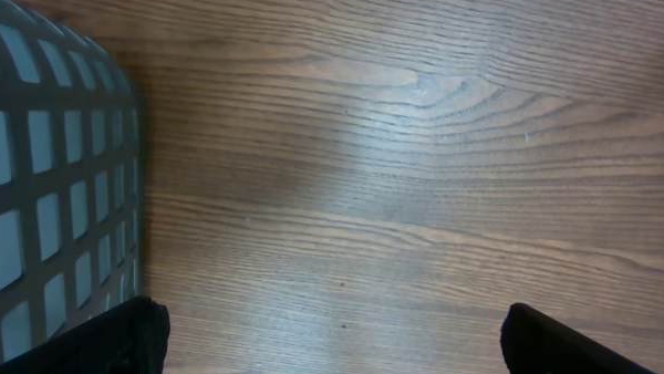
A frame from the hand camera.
Question: How far off is the spot at (485, 121) from whoever took this picture (cm)? Leave out the unit.
Answer: 28.6

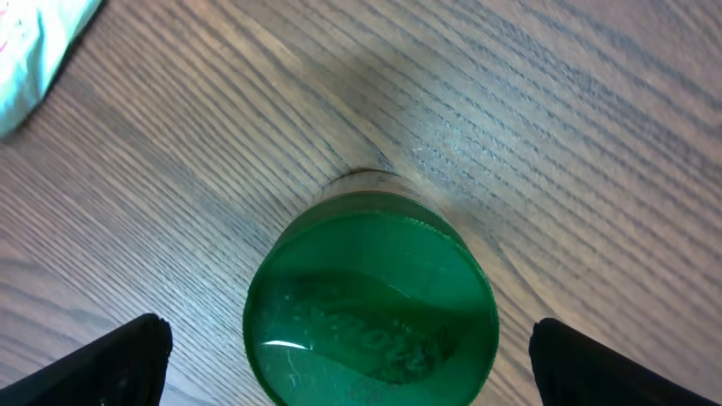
Question: How far off is the spot at (676, 205) from whoever took this picture (cm)? Leave out the unit.
Answer: 16.5

